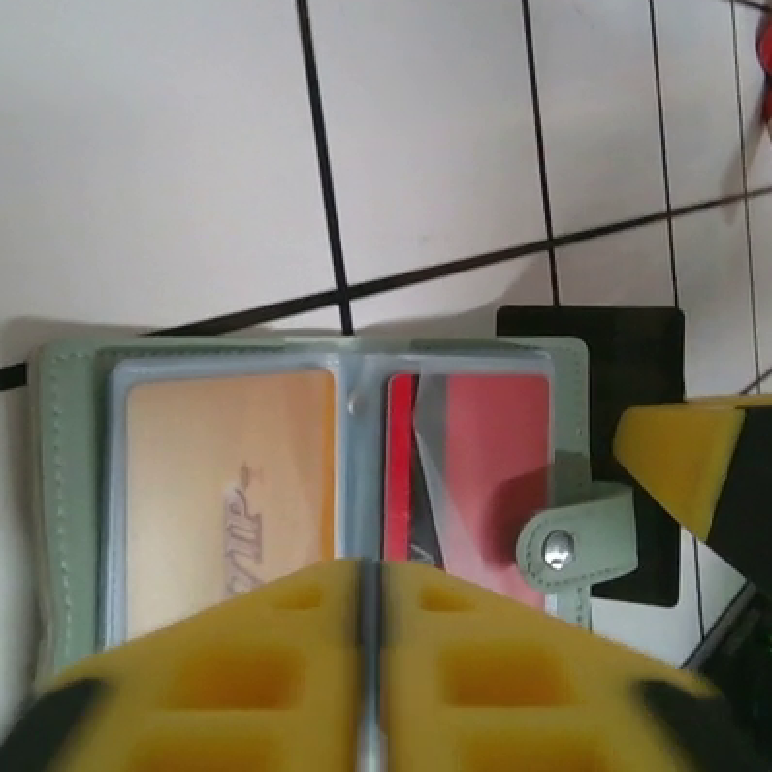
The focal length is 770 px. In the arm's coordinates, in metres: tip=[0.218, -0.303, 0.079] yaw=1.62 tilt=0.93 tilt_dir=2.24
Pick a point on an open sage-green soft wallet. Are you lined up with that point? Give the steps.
Open sage-green soft wallet: at (66, 526)
Spot straight below the gripper: (105, 512)
Error right in the image ~ -0.005 m
Error up in the image ~ -0.003 m
Image right, in the arm's axes = (cos(yaw), sin(yaw)) = (cos(1.62), sin(1.62)) = (-0.049, 0.999)
Image up, in the arm's axes = (-sin(yaw), cos(yaw)) = (-0.999, -0.049)
Move = error right * image right + error up * image up = -0.005 * (-0.049, 0.999) + (-0.003) * (-0.999, -0.049) = (0.003, -0.005) m
Goal = tip + move = (0.218, -0.303) + (0.003, -0.005) = (0.221, -0.308) m
Length of the move = sqrt(0.003**2 + (-0.005)**2) = 0.006 m
Lined up (within 0.02 m)? 0.006 < 0.02, so yes
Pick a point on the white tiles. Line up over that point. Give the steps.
White tiles: at (74, 99)
Spot straight below the gripper: (105, 512)
Error right in the image ~ -0.003 m
Error up in the image ~ 0.075 m
Image right, in the arm's axes = (cos(yaw), sin(yaw)) = (cos(1.62), sin(1.62)) = (-0.049, 0.999)
Image up, in the arm's axes = (-sin(yaw), cos(yaw)) = (-0.999, -0.049)
Move = error right * image right + error up * image up = -0.003 * (-0.049, 0.999) + 0.075 * (-0.999, -0.049) = (-0.075, -0.007) m
Goal = tip + move = (0.218, -0.303) + (-0.075, -0.007) = (0.143, -0.310) m
Length of the move = sqrt((-0.075)**2 + (-0.007)**2) = 0.075 m
Lined up before the move (within 0.02 m)? 0.075 >= 0.02, so no
